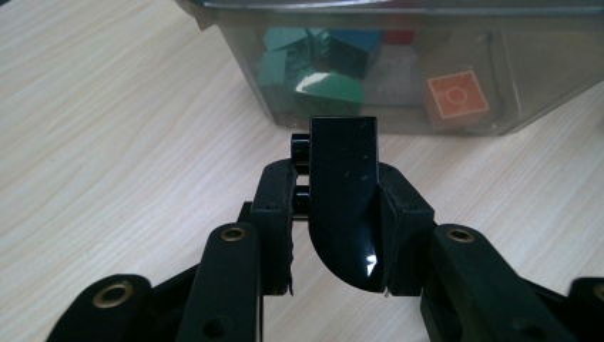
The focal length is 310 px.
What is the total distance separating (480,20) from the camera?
0.358 ft

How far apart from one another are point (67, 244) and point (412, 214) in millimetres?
245

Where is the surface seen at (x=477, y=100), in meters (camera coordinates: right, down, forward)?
(0.102, -0.041, 0.179)

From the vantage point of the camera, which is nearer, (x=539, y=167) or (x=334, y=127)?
(x=334, y=127)

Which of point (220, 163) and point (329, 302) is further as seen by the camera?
point (220, 163)

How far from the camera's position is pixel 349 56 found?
0.491ft

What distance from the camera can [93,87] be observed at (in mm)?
269

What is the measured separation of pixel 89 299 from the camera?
2.23 inches

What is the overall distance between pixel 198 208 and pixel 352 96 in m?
0.132

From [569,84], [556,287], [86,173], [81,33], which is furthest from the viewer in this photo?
[81,33]

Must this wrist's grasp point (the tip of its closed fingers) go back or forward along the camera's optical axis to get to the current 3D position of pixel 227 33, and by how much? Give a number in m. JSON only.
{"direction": "forward", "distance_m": 0.032}

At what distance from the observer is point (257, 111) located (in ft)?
0.818

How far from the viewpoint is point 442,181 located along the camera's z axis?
0.718 ft

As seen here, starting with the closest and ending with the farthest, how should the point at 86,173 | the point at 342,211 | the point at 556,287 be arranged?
the point at 342,211, the point at 556,287, the point at 86,173

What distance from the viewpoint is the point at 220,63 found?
270mm

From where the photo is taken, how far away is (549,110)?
18.8cm

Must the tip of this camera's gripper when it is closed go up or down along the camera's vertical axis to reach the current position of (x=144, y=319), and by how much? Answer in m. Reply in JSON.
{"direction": "down", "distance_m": 0.020}

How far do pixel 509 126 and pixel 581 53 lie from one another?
7.6 centimetres

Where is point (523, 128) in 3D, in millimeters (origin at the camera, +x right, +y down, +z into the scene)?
(166, -32, 230)

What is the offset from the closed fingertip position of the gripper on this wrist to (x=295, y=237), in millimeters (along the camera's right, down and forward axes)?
(-14, 37, 97)

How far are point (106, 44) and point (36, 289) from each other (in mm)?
214

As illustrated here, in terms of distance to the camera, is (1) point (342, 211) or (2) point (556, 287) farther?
(2) point (556, 287)

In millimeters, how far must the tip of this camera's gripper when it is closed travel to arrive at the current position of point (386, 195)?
31

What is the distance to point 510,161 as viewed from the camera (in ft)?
0.724

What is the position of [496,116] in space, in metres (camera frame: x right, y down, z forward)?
(0.124, -0.035, 0.196)

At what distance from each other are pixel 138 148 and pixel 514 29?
0.811ft

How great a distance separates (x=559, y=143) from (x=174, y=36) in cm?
32.9
